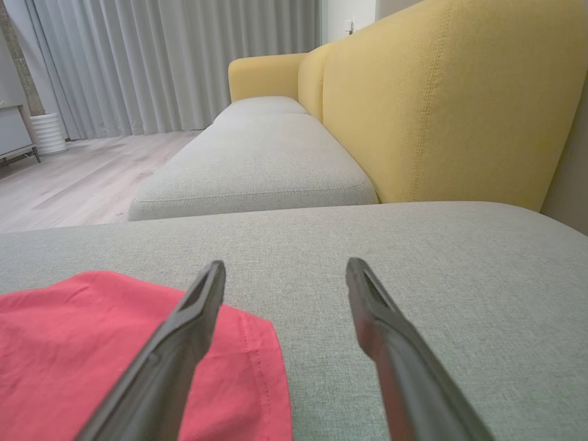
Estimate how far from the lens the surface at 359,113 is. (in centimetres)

approximately 86.7 centimetres

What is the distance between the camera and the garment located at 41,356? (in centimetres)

approximately 16.4 centimetres

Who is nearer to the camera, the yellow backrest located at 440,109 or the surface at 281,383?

the surface at 281,383

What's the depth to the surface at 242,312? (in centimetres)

approximately 18.1 centimetres

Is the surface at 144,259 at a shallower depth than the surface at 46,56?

yes

